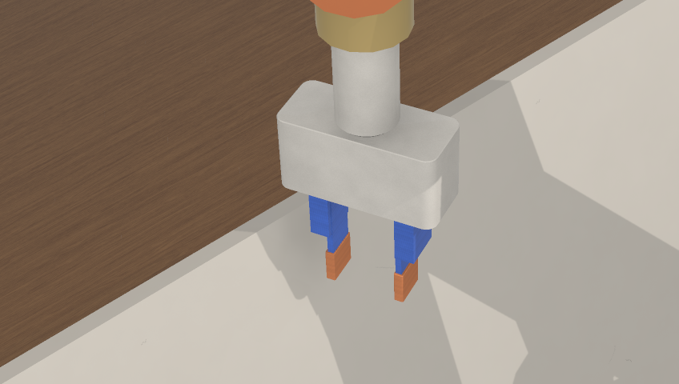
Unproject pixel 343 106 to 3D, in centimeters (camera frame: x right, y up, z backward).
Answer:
(0.3, 5.5, -100.8)

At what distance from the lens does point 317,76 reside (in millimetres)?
3480

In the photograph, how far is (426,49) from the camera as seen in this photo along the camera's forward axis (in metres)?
3.46

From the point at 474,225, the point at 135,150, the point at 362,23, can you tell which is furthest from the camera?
the point at 135,150

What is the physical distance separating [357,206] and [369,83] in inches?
4.02

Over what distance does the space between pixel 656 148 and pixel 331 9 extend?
1.695ft

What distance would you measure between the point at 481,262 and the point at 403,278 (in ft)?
0.58

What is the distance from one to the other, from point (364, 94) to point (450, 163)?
0.08 m

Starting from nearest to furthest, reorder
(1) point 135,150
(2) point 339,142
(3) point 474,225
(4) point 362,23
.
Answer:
(4) point 362,23, (2) point 339,142, (3) point 474,225, (1) point 135,150

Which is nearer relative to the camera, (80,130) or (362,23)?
(362,23)

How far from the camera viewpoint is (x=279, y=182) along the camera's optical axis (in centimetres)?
306.5

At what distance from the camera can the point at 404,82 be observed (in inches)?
131.07

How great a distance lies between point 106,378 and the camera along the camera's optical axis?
1.07m

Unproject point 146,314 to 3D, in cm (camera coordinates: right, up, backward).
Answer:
(-13.3, -8.4, -107.7)

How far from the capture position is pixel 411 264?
110.5cm

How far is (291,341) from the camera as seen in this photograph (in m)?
1.16

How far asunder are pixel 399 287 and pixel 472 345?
191mm

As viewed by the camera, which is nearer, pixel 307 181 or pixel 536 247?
pixel 307 181

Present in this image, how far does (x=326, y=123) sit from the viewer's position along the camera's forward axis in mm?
1033

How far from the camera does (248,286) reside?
1124mm

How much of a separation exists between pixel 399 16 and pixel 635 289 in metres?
0.51

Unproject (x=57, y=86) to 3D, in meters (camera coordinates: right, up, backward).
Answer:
(-0.691, 0.258, -3.839)

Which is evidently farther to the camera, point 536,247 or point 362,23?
point 536,247
